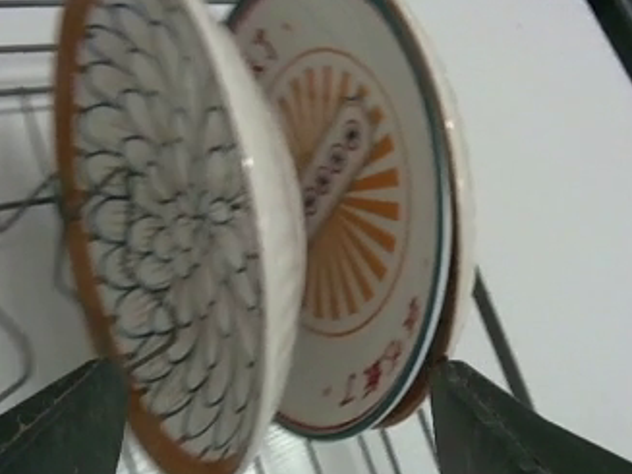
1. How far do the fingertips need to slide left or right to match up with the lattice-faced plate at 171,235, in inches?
Close to 1.9 in to the left.
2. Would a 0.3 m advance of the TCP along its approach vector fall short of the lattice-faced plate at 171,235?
No
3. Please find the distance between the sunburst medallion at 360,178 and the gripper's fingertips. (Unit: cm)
16.7 cm.
